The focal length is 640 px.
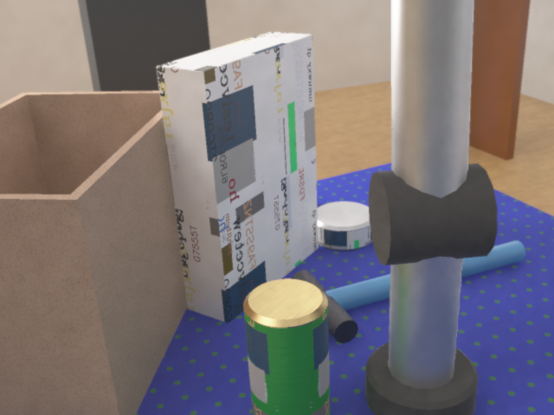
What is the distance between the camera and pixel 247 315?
491 millimetres

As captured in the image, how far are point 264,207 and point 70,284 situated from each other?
0.27 m

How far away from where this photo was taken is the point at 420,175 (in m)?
0.46

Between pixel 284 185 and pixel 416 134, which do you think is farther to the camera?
pixel 284 185

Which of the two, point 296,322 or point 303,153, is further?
point 303,153

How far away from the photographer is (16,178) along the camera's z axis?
0.72m

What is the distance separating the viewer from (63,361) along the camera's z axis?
1.693 feet

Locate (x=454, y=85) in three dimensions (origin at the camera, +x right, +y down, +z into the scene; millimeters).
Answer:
(120, -83, 434)

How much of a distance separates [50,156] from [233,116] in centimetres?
27.2

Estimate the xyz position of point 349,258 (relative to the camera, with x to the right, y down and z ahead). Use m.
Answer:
(0.090, 0.064, 0.800)

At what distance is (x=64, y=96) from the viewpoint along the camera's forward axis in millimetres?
735

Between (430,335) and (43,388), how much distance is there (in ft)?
1.04

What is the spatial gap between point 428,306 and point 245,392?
0.20 metres

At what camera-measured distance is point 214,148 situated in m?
0.61

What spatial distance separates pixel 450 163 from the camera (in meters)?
0.45

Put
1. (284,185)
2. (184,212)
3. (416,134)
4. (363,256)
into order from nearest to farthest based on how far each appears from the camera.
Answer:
(416,134) < (184,212) < (284,185) < (363,256)

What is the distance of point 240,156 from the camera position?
64.6cm
